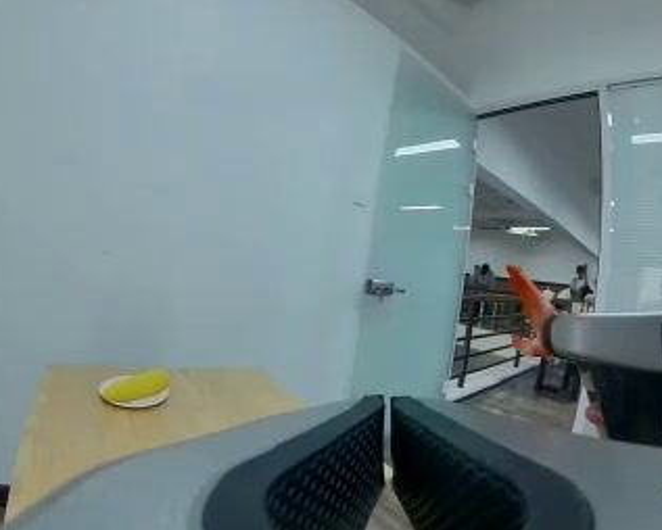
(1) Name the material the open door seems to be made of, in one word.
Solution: Glass
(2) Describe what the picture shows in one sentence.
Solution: A gripper faces a light wooden table holding a yellow object on a small pale plate, with an open door to the right leading to a railing and people in the background.
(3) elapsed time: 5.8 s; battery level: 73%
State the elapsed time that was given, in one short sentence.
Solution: The elapsed time is 5.8 s.
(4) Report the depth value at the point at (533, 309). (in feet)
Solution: 0.5 feet
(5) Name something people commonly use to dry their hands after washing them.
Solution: A towel
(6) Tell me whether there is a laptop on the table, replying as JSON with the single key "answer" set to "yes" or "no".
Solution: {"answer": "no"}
